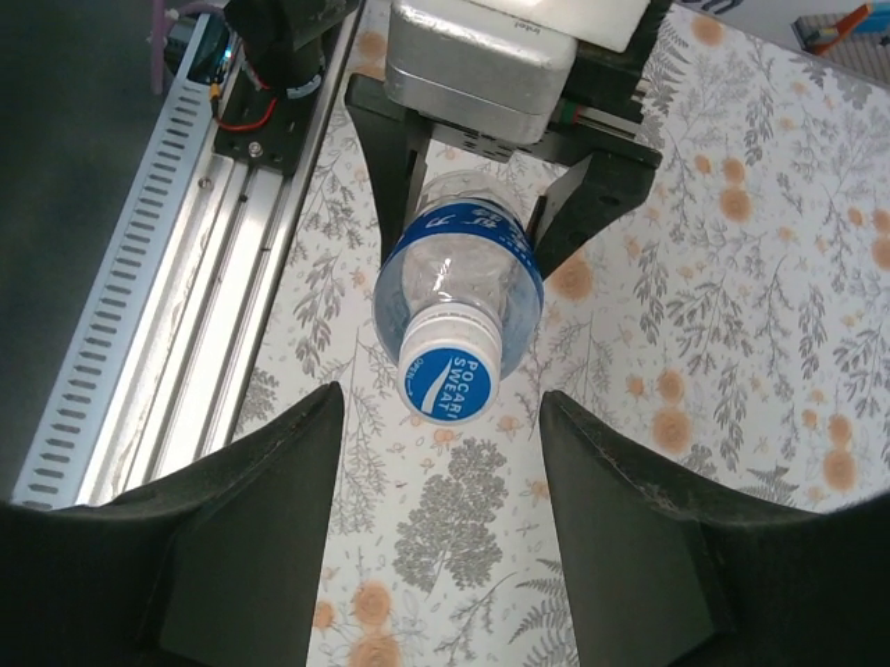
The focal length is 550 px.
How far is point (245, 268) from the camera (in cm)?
45.5
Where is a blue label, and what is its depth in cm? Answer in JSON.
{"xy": [447, 381], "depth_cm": 15.3}
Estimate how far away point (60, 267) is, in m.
0.42
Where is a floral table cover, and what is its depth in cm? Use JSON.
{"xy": [715, 325], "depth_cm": 55.0}
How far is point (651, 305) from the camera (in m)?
0.54
